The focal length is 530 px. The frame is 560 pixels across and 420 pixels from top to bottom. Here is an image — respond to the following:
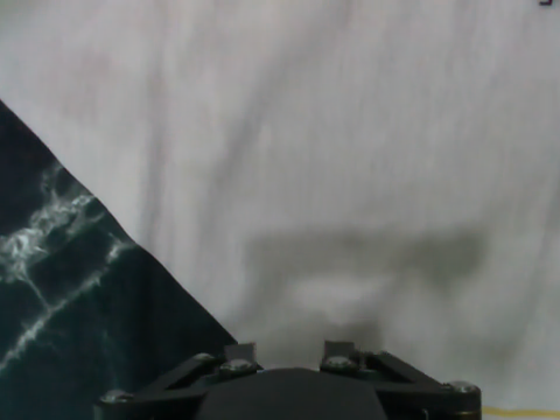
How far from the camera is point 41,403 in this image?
336mm

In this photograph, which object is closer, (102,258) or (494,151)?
(494,151)

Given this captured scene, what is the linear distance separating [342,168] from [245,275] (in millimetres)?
84

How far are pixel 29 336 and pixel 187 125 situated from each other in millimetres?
162

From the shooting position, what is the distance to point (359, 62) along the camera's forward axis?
0.915ft

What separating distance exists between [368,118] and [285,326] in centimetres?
13.1

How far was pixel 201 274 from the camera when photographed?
31.0 cm

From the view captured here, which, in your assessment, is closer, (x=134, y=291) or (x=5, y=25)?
(x=5, y=25)

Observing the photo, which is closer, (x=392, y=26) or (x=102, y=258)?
(x=392, y=26)

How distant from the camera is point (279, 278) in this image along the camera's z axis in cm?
31.0

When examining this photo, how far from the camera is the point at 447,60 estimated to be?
0.909 feet

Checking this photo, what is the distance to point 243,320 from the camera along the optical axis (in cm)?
31.7

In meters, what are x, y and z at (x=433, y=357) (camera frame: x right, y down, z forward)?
(0.093, 0.090, 0.319)

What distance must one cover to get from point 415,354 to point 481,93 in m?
0.157

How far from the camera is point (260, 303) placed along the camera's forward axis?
1.030 feet

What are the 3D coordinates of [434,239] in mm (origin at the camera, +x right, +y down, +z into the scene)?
(89, 17, 301)

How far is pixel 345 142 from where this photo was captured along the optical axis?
290mm

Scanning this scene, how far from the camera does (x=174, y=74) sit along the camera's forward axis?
28.2 centimetres

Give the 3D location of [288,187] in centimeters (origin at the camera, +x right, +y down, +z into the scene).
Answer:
(0.5, -1.3, 29.6)

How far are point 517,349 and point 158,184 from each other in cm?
23.4

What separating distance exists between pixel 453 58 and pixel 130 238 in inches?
8.03
